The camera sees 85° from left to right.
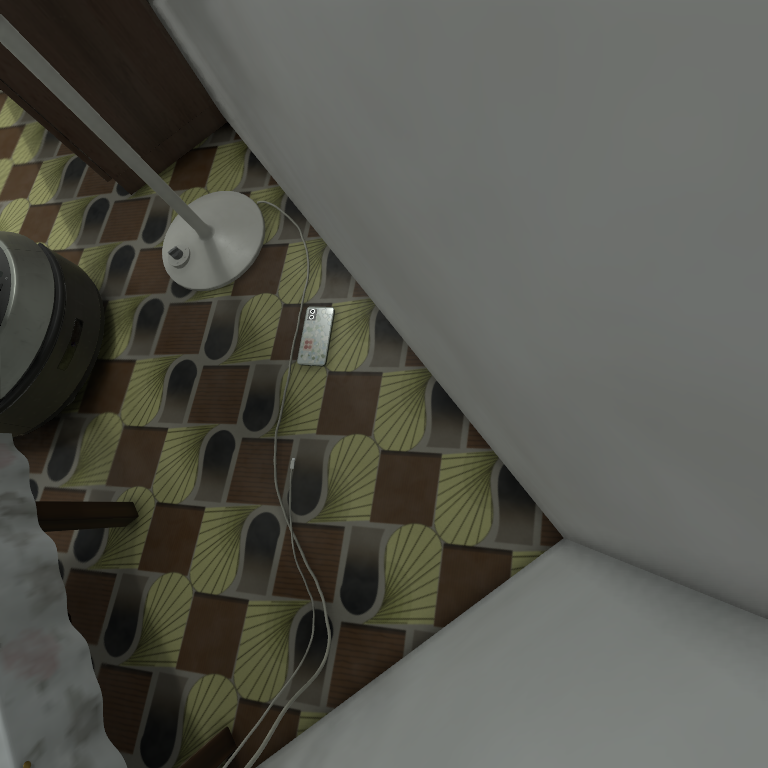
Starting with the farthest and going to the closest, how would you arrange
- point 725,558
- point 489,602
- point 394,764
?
1. point 489,602
2. point 394,764
3. point 725,558

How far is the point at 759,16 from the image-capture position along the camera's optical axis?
77mm

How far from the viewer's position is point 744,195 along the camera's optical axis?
3.94 inches

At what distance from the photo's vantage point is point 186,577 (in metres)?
0.97

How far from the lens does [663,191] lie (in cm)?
11.9

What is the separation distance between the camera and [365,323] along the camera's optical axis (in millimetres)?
1052

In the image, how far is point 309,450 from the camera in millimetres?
993

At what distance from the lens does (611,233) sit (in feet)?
0.49

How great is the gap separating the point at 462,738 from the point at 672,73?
1.532 feet

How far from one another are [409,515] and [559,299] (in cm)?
76.7

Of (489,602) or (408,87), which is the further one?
(489,602)

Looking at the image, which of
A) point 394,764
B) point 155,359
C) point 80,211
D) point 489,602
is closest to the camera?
point 394,764

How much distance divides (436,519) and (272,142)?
79.9 cm

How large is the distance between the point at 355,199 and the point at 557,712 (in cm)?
50.0

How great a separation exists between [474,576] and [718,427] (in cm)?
77.5

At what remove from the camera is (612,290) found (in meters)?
0.17

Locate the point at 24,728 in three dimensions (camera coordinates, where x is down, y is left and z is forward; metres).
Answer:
(0.453, 0.473, 0.552)

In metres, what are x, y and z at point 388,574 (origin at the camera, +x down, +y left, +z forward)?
(0.400, -0.009, 0.882)

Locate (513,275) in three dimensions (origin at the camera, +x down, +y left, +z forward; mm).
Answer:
(-62, -74, 241)

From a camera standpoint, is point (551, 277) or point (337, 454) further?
point (337, 454)

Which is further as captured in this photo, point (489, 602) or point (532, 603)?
point (489, 602)

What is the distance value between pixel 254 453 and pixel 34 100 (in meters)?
1.04

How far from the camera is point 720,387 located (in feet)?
0.50
